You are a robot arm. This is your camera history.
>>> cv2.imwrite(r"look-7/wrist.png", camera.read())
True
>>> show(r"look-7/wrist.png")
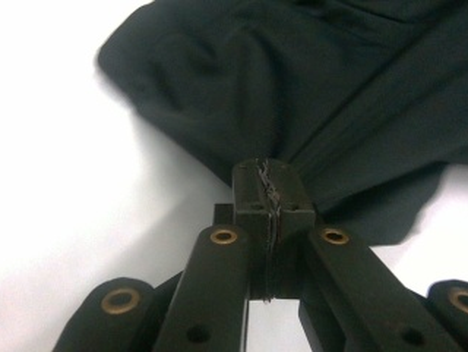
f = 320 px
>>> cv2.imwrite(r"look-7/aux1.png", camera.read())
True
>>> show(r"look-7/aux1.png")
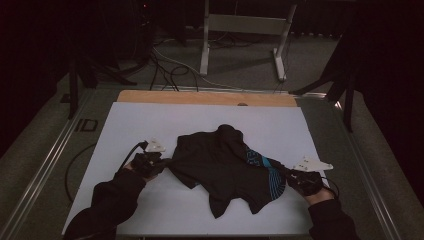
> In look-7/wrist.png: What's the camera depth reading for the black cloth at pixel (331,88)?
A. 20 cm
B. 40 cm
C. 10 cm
A
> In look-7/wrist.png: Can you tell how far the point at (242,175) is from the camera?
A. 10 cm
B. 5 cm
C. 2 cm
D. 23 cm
A
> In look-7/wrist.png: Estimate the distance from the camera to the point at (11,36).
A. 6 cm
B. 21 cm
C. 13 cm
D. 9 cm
B
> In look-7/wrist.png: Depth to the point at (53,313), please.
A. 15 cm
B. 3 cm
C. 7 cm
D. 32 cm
A
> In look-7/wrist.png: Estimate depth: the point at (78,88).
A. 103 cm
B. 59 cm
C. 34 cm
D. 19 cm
D
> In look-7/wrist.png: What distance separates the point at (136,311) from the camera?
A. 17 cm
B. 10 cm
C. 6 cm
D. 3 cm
C
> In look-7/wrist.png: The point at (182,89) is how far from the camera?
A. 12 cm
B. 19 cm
B
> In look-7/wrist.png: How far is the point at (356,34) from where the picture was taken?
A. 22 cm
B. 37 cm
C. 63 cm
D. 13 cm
A
